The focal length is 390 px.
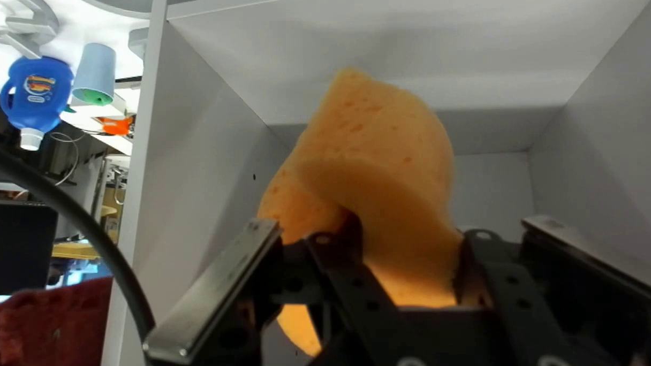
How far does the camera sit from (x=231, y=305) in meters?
0.093

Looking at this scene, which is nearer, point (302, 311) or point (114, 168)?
point (302, 311)

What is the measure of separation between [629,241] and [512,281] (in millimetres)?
199

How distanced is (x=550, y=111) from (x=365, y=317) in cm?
30.8

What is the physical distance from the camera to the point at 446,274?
0.362 feet

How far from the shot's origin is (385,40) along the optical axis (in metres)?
0.228

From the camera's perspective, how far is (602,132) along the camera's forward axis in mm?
260

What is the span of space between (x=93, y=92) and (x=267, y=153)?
293 mm

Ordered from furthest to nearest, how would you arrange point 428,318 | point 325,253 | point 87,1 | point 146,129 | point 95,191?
point 95,191 → point 87,1 → point 146,129 → point 325,253 → point 428,318

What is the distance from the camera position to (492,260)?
10.8cm

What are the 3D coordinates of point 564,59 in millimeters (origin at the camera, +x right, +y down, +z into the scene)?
(150, -78, 248)

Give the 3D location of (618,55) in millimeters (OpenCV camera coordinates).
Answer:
(171, -75, 232)

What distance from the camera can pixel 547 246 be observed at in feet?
0.389

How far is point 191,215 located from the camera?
0.784ft

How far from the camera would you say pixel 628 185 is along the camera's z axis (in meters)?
0.237

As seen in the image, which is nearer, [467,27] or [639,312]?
[639,312]

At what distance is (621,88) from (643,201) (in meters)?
0.067

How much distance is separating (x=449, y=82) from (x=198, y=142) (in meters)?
0.176

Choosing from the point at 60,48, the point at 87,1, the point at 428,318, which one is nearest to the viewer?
the point at 428,318

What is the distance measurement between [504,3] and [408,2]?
4.9cm

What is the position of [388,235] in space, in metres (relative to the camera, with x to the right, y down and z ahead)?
(0.020, 0.017, 0.125)

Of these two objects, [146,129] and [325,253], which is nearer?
[325,253]

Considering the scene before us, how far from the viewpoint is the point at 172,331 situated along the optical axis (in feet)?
0.276
